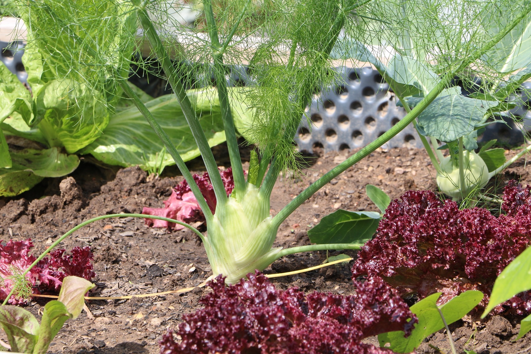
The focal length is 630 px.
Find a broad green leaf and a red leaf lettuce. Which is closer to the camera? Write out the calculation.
Broad green leaf: pixel (145, 140), depth: about 108.1 cm
Red leaf lettuce: pixel (188, 201), depth: about 90.3 cm
Compare the depths: 90.3 < 108.1
Answer: red leaf lettuce
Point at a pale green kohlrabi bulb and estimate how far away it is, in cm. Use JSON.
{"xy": [470, 175], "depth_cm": 84.3}
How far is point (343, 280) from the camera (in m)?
0.746
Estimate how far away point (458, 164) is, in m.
0.813
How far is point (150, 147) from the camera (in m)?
1.080
